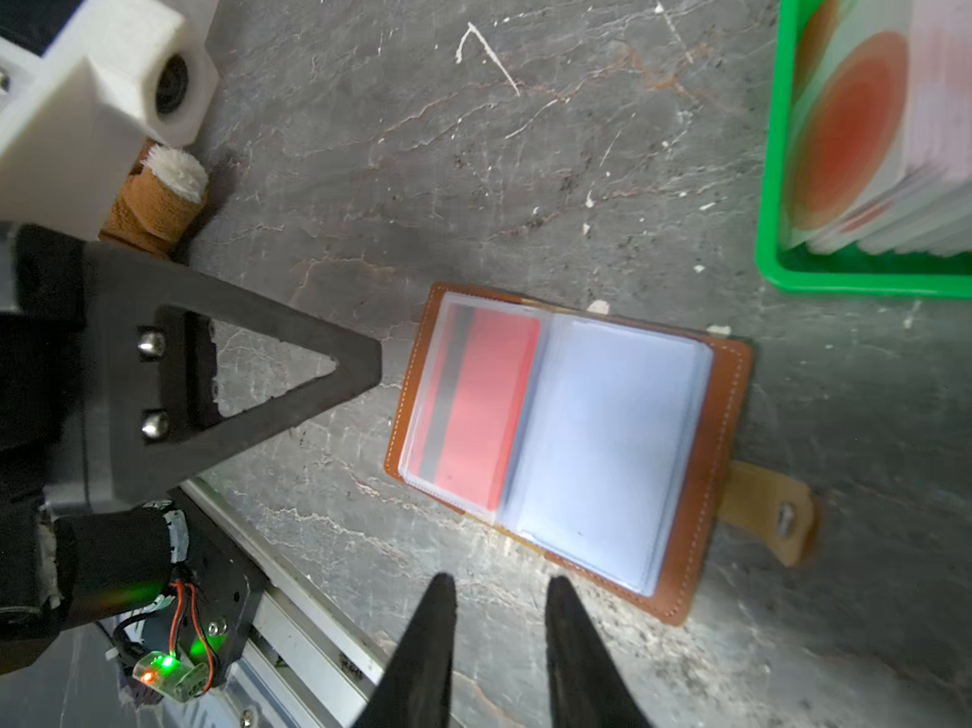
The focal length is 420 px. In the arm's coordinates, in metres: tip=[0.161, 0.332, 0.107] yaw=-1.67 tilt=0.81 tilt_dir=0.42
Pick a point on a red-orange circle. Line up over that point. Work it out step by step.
Red-orange circle: pixel (852, 124)
Spot straight below the gripper: (596, 531)
Error right in the image ≈ 0.094 m
Error up in the image ≈ 0.122 m
Image right, in the arm's axes = (cos(yaw), sin(yaw)) = (cos(-1.67), sin(-1.67)) = (-0.099, -0.995)
Image up, in the arm's axes = (-sin(yaw), cos(yaw)) = (0.995, -0.099)
Move = error right · image right + error up · image up = 0.094 · (-0.099, -0.995) + 0.122 · (0.995, -0.099) = (0.112, -0.106) m
New position = tip + move = (0.161, 0.332) + (0.112, -0.106) = (0.273, 0.226) m
Distance to move = √(0.112² + (-0.106)²) = 0.154 m
Already lined up (within 0.02 m)? 0.154 ≥ 0.02, so no
